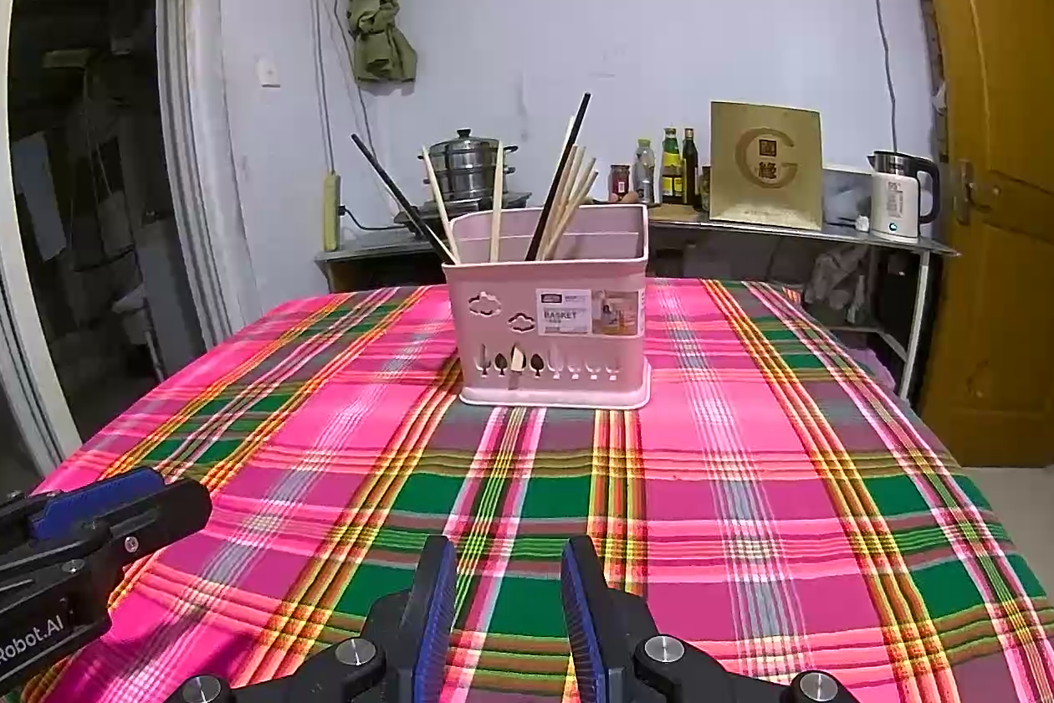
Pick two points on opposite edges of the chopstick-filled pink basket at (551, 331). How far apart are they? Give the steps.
Real size ≈ 13.8 cm
Edge pixels: (451, 309), (643, 306)
Size in pixels = √((643 - 451)² + (309 - 306)²) = 192 px
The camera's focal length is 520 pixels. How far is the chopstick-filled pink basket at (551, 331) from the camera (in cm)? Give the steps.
Distance from the camera = focal length × real size / size in pixels = 520 × 13.8 / 192 = 37.4 cm
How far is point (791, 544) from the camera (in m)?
0.228
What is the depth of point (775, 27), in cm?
111.6
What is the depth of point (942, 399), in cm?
115.4
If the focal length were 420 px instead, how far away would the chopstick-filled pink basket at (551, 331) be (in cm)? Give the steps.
Distance from the camera = focal length × real size / size in pixels = 420 × 13.8 / 192 = 30.2 cm
